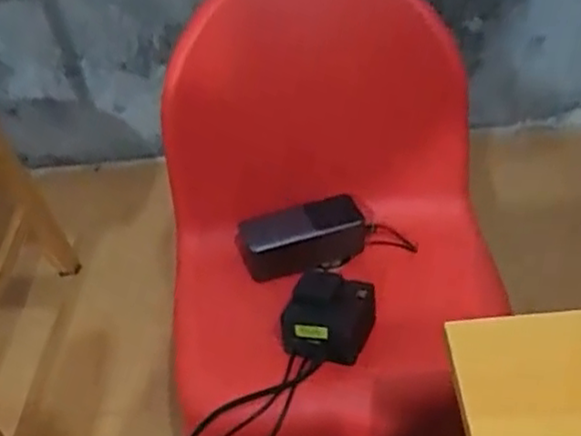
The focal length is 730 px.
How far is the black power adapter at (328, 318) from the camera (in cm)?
69.9
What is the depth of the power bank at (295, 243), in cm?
79.7
